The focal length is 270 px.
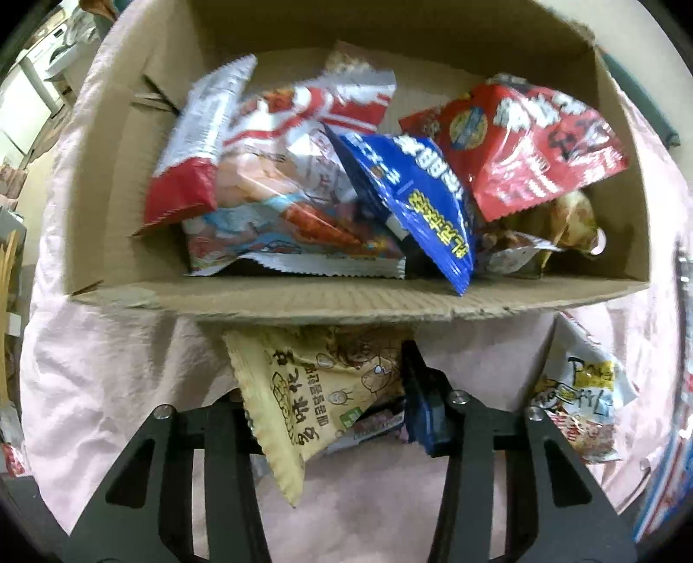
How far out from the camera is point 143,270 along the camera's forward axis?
103 mm

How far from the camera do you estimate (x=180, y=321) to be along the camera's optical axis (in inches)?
5.11

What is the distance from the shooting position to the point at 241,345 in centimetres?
6.9

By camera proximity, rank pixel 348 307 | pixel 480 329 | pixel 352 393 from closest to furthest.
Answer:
pixel 348 307
pixel 352 393
pixel 480 329

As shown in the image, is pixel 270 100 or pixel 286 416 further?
pixel 270 100

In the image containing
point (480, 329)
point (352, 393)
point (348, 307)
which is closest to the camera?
point (348, 307)

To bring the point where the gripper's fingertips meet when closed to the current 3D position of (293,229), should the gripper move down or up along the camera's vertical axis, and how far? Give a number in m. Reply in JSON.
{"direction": "up", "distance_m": 0.055}

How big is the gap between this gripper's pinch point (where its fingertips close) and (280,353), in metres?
0.050

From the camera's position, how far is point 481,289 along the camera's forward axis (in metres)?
0.098

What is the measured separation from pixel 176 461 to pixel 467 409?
8.8cm

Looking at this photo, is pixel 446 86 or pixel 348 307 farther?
pixel 446 86

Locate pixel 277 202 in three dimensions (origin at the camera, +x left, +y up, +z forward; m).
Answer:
(0.029, 0.031, 0.104)

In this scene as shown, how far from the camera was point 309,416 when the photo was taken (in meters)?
0.087

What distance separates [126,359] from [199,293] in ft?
0.326

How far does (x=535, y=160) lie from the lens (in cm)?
8.4

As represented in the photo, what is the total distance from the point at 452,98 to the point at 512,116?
0.334ft

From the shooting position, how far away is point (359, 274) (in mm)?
123

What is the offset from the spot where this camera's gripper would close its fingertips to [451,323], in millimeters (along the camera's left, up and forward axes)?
(-61, 8, 18)

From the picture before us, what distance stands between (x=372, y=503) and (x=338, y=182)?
172 millimetres

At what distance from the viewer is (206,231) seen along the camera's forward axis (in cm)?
10.7

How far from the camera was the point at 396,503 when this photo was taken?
0.371 ft

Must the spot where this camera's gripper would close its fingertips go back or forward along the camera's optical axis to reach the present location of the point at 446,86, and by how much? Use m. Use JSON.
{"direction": "forward", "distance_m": 0.029}

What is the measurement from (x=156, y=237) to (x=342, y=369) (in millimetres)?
113

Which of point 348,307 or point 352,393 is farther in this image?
point 352,393

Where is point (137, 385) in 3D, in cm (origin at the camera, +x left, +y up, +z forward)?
(12.7, -6.5, 11.4)

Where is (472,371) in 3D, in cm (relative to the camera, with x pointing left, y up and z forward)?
(-7.5, -5.6, 14.2)

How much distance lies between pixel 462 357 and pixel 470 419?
0.280 feet
